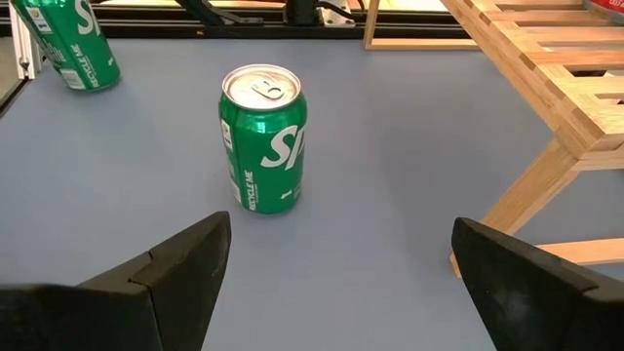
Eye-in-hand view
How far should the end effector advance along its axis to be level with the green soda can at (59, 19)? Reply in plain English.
Ignoring sideways offset, the green soda can at (59, 19) is ahead of the fingertips along the approach axis by 0.263 meters.
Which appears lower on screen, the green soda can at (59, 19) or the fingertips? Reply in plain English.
The fingertips are lower in the shot.
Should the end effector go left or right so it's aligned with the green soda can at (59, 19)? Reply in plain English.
Relative to the gripper, the green soda can at (59, 19) is on the left.
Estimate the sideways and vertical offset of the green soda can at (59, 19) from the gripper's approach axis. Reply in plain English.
In the gripper's frame, pointing the fingers straight at the green soda can at (59, 19) calls for a shift of 0.275 meters left and 0.094 meters up.
